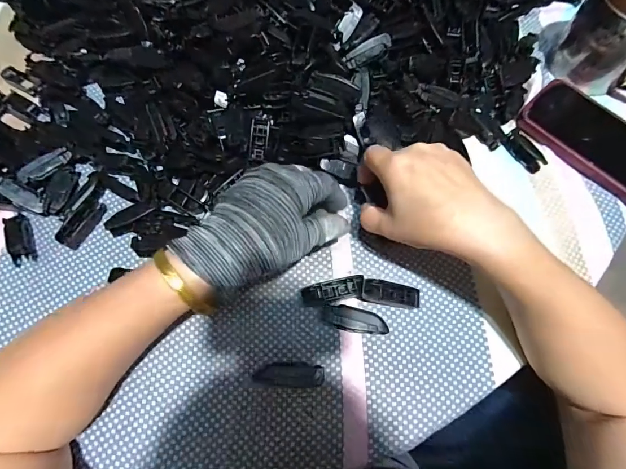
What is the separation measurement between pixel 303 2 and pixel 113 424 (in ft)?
1.337

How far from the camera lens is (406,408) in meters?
0.280

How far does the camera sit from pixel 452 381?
0.288 meters

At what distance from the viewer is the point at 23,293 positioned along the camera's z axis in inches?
12.52

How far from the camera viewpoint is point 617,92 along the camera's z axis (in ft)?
1.292

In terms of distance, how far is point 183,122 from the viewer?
33.6 centimetres

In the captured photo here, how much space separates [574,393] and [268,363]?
238 millimetres

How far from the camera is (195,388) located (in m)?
0.285

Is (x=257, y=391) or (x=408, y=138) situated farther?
(x=408, y=138)

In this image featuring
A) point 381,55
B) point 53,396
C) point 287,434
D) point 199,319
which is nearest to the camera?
point 53,396

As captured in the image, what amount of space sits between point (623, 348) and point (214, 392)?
31.4 cm

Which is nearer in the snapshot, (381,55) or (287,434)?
(287,434)

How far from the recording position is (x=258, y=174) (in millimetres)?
244

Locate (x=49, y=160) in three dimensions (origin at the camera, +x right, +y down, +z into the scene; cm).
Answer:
(-24.9, -7.0, 33.6)

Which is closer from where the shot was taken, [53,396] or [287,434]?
[53,396]

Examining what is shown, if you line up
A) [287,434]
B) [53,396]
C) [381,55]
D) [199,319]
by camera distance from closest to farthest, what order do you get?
[53,396] → [287,434] → [199,319] → [381,55]

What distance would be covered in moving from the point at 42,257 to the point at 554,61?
574mm

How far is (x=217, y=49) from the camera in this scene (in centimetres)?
31.6

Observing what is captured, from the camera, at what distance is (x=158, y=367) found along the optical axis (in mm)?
290

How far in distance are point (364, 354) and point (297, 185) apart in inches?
6.05

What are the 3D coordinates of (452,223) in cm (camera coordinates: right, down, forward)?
(9.2, -0.7, 23.2)

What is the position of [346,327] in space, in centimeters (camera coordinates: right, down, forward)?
(2.9, 7.8, 29.8)

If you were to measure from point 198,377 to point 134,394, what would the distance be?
0.050 meters
